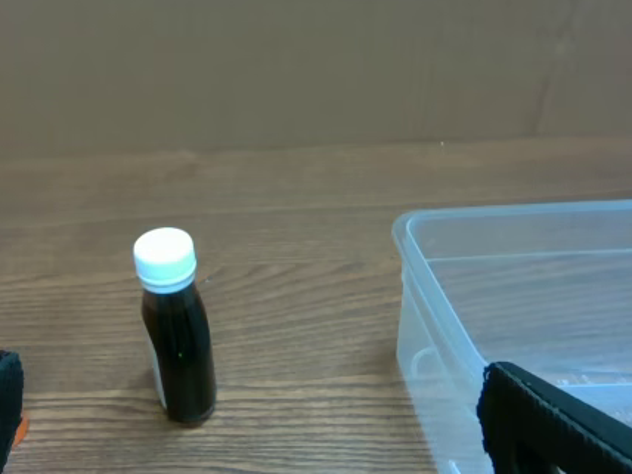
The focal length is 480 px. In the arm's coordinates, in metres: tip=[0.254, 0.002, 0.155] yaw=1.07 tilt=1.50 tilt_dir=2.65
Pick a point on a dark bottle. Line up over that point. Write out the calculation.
Dark bottle: pixel (164, 251)
Spot straight below the gripper: below the image
Offset right in the image ~ -0.043 m
Offset up in the image ~ 0.124 m
Image right, in the arm's axes = (cos(yaw), sin(yaw)) = (cos(1.07), sin(1.07)) = (0.480, 0.877)
Image up, in the arm's axes = (-sin(yaw), cos(yaw)) = (-0.877, 0.480)
Move = offset right * image right + offset up * image up = -0.043 * (0.480, 0.877) + 0.124 * (-0.877, 0.480) = (-0.129, 0.022) m
New position = tip + move = (0.254, 0.002) + (-0.129, 0.022) = (0.125, 0.024) m
Length of the move = sqrt((-0.129)**2 + 0.022**2) = 0.131 m
Already lined up (within 0.02 m)? 0.131 >= 0.02, so no
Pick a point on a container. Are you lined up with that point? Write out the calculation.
Container: pixel (567, 288)
Spot straight below the gripper: below the image
Offset right in the image ~ 0.201 m
Offset up in the image ~ 0.176 m
Image right, in the arm's axes = (cos(yaw), sin(yaw)) = (cos(1.07), sin(1.07)) = (0.480, 0.877)
Image up, in the arm's axes = (-sin(yaw), cos(yaw)) = (-0.877, 0.480)
Move = offset right * image right + offset up * image up = 0.201 * (0.480, 0.877) + 0.176 * (-0.877, 0.480) = (-0.058, 0.261) m
New position = tip + move = (0.254, 0.002) + (-0.058, 0.261) = (0.196, 0.263) m
Length of the move = sqrt((-0.058)**2 + 0.261**2) = 0.267 m
Lined up (within 0.02 m)? 0.267 >= 0.02, so no
